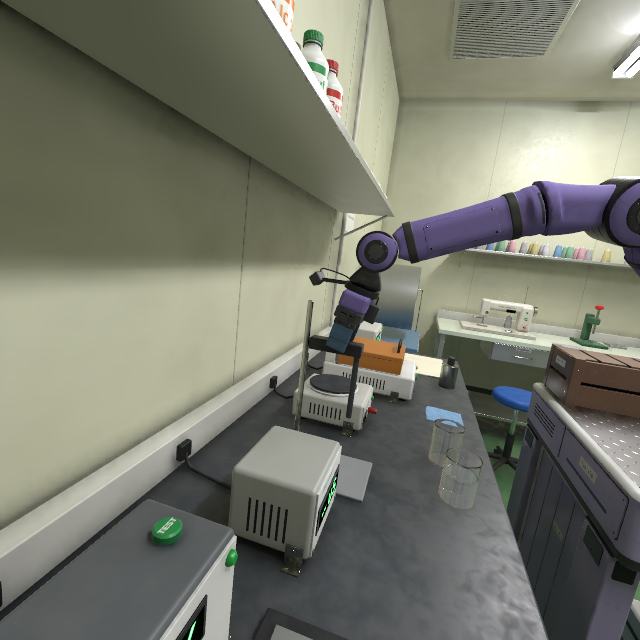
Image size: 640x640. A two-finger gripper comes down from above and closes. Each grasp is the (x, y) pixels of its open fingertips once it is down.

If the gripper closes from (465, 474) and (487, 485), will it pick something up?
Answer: Yes

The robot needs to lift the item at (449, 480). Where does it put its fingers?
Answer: [[439, 467], [482, 482]]

